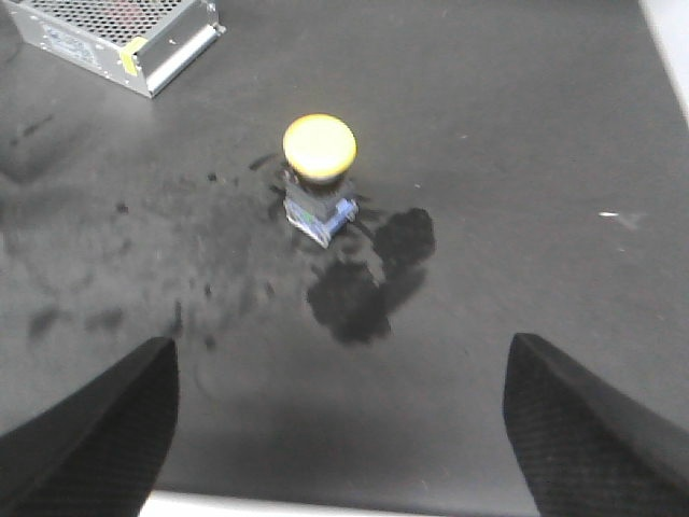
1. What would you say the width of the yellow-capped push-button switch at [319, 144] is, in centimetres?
Around 4.0 cm
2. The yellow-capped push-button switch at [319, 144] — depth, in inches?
Around 11.3 in
